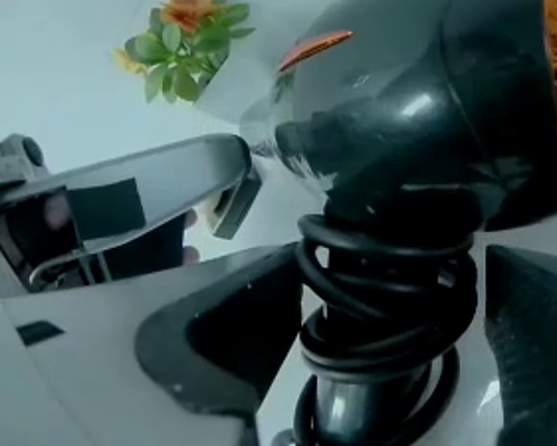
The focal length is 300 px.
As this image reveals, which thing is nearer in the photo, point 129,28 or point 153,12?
point 153,12

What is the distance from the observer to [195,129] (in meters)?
0.379

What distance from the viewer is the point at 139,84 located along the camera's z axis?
32.2 cm

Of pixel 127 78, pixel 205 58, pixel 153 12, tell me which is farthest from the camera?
pixel 127 78

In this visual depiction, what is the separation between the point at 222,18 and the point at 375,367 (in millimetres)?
257

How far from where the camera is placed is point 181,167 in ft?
0.427

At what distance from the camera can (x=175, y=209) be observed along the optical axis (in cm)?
13.4

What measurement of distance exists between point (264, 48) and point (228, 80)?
0.055m

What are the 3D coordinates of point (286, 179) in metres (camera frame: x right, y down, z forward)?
(0.005, -0.033, 0.237)

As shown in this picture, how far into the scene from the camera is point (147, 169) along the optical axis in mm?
125

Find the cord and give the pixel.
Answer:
[365,337]

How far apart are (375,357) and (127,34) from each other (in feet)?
1.120

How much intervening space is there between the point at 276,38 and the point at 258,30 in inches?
0.83

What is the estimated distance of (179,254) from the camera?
208 millimetres

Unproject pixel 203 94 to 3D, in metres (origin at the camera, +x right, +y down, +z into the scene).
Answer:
(-0.072, -0.107, 0.259)

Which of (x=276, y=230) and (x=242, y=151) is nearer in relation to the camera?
(x=242, y=151)

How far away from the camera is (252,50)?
0.259 m

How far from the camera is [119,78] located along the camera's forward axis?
31.4 cm
